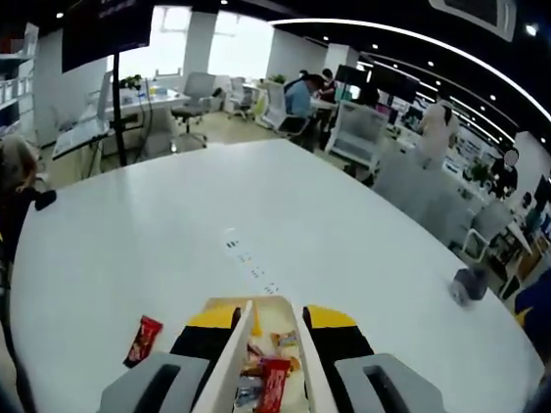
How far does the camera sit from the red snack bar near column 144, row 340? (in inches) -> 8.3in.
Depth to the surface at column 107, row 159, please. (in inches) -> 80.5in.
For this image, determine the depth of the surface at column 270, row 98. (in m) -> 2.267m.
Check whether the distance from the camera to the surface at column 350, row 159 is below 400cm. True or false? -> True.
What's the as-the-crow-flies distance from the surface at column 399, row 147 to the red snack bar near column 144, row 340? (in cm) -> 251.7cm.
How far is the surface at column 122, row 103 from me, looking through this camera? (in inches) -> 56.4in.
